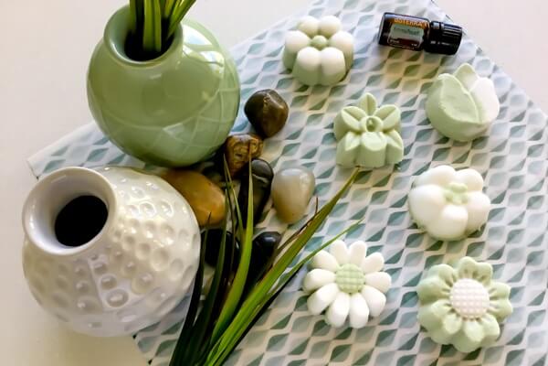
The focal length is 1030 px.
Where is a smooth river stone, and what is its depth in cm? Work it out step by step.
Position in the image: (258, 188)
Opposite edges: (244, 222), (261, 159)
Size in the image = sqrt((261 - 244)^2 + (222 - 159)^2) = 65 px
Physical size ≈ 4.4 cm
Depth = focal length * physical size / size in the image = 1030 * 4.4 / 65 = 69.7 cm
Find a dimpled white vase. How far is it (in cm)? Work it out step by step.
Position in the image: (114, 254)
Opposite edges: (25, 245), (198, 256)
Size in the image = sqrt((198 - 25)^2 + (256 - 245)^2) = 173 px
Physical size ≈ 10.2 cm
Depth = focal length * physical size / size in the image = 1030 * 10.2 / 173 = 60.7 cm
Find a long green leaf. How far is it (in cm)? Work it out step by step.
Position in the image: (271, 279)
Opposite edges: (207, 363), (355, 171)
Size in the image = sqrt((355 - 207)^2 + (363 - 171)^2) = 242 px
Physical size ≈ 15.3 cm
Depth = focal length * physical size / size in the image = 1030 * 15.3 / 242 = 65.1 cm
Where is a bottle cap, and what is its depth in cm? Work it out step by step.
Position in the image: (443, 38)
Opposite edges: (425, 45), (461, 32)
Size in the image = sqrt((461 - 425)^2 + (45 - 32)^2) = 38 px
Physical size ≈ 2.7 cm
Depth = focal length * physical size / size in the image = 1030 * 2.7 / 38 = 73.2 cm
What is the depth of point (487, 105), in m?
0.71
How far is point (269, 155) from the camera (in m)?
0.72
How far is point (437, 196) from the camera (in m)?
0.68
